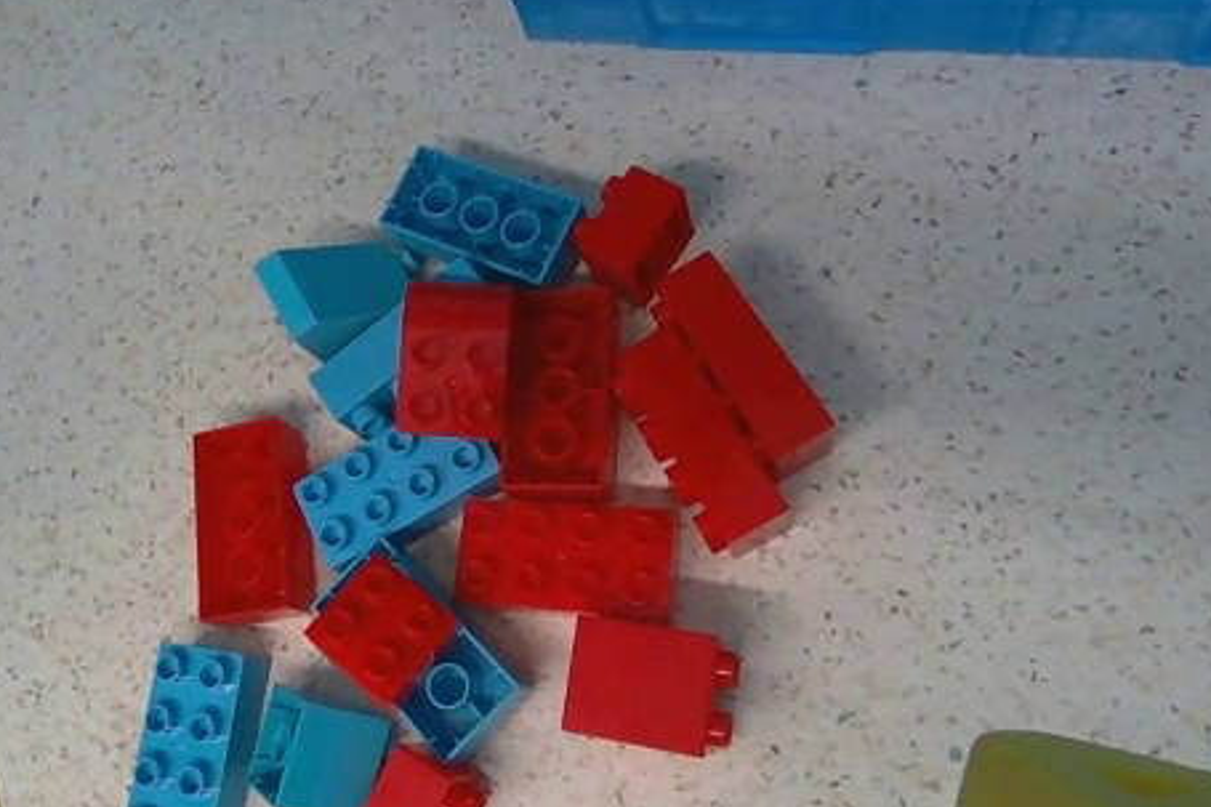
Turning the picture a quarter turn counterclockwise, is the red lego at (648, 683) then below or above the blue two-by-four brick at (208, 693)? Above.
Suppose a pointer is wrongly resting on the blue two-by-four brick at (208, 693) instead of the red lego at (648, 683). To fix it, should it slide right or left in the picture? Right.
